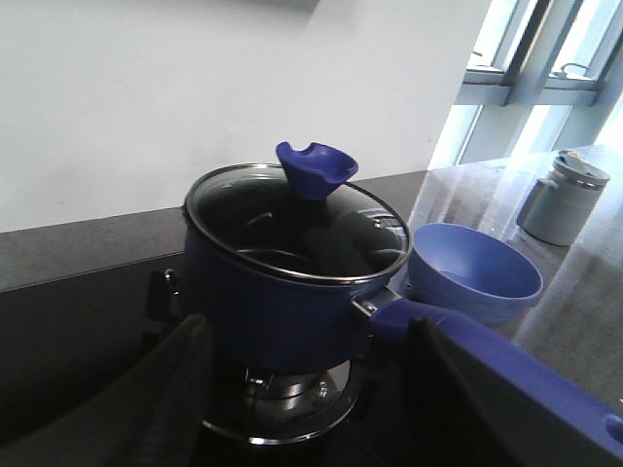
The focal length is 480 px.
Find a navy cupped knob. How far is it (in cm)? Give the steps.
Position in the image: (317, 167)
Edge pixels: (284, 171), (356, 171)
Span in the image = 356 − 284 = 72 px
Real span ≈ 4.9 cm
Distance from the camera = focal length × real span ÷ span in the image = 480 × 4.9 ÷ 72 = 32.7 cm
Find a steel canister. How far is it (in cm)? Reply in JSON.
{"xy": [558, 194], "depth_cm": 74.1}
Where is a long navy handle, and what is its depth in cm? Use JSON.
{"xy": [506, 363], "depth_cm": 22.4}
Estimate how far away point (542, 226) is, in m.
0.772
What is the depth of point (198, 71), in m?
0.540
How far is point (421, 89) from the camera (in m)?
0.823
